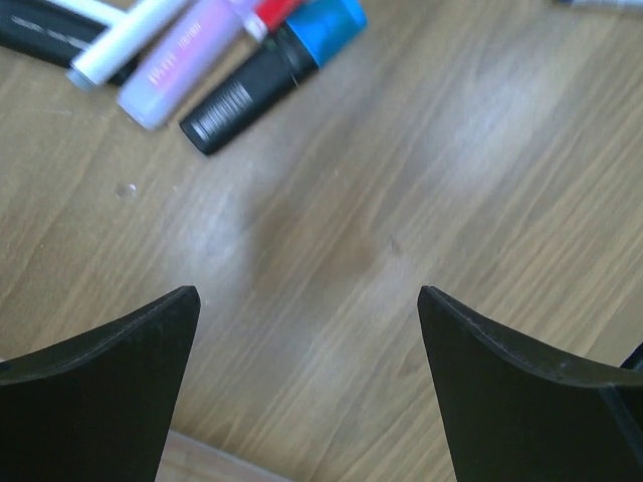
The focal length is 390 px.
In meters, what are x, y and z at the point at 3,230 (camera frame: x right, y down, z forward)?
(-0.178, -0.009, 0.216)

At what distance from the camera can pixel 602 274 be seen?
23.2cm

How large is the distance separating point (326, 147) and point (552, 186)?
13.0 cm

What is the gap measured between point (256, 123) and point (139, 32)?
0.221 ft

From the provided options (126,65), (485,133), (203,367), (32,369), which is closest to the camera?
(32,369)

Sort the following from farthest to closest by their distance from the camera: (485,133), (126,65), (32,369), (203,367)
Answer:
(203,367) → (485,133) → (126,65) → (32,369)

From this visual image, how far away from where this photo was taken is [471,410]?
0.098 meters

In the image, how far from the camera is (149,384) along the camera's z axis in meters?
0.109

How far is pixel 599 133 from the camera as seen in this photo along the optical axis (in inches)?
8.53

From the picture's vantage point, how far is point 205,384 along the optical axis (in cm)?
23.7

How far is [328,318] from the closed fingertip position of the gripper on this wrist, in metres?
0.087

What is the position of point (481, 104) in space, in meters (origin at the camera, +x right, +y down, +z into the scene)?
(0.085, -0.076, 0.212)

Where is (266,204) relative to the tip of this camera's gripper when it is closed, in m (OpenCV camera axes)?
(-0.025, -0.042, 0.069)

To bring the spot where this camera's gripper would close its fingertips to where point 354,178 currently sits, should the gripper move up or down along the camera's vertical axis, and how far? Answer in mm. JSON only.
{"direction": "up", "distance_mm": 56}

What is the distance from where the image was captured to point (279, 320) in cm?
23.1

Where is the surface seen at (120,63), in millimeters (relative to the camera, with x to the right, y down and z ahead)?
(-98, -87, 187)

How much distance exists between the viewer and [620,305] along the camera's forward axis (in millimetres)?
237

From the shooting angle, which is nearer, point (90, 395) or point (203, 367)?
point (90, 395)

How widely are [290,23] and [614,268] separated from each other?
0.228 meters

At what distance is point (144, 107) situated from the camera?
0.194m

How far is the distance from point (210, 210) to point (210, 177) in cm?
1.8

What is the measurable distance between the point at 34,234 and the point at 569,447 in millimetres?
256

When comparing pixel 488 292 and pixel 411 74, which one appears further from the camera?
pixel 488 292

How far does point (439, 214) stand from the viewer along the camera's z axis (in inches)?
8.75

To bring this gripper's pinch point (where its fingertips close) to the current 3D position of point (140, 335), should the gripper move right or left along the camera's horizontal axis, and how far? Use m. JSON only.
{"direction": "left", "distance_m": 0.042}

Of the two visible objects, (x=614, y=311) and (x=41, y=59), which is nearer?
(x=41, y=59)

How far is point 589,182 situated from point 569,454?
20.7cm
